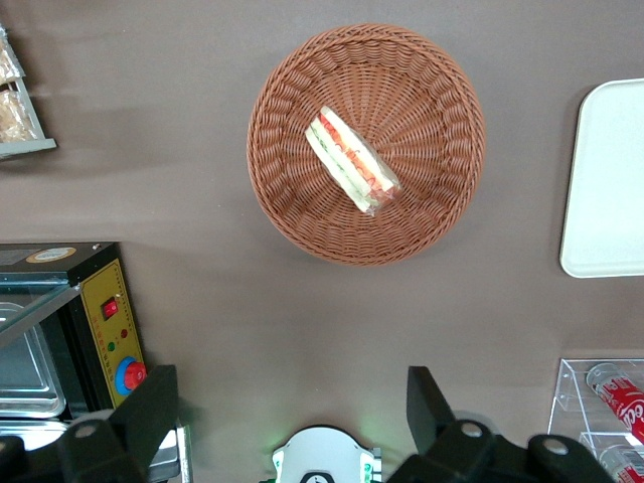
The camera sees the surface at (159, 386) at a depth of 13.2 cm.
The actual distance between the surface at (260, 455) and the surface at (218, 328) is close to 28.7 cm.
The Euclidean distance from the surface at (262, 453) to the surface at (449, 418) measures 73.9 cm.
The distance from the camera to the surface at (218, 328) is 65.5 cm.
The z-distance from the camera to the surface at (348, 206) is 55.3 cm.
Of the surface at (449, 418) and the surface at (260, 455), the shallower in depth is the surface at (449, 418).
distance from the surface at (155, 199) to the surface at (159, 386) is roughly 50.6 cm
